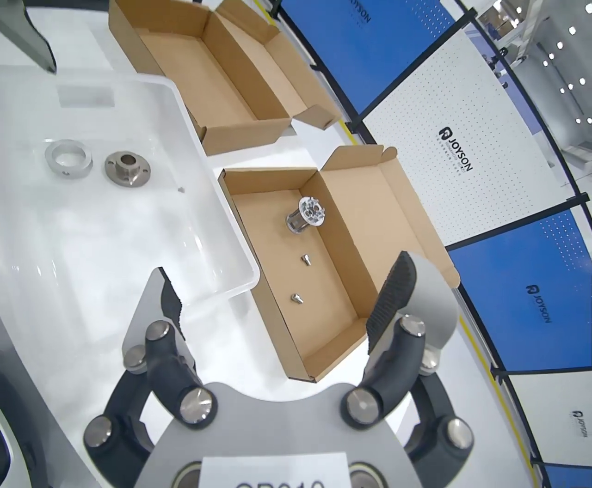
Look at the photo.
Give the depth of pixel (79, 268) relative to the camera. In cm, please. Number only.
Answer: 24.0
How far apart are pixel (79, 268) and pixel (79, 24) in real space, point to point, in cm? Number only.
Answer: 44.3
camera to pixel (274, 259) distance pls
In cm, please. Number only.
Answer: 38.7
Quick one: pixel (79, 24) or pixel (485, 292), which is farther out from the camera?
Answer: pixel (485, 292)
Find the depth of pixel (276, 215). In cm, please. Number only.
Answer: 42.5
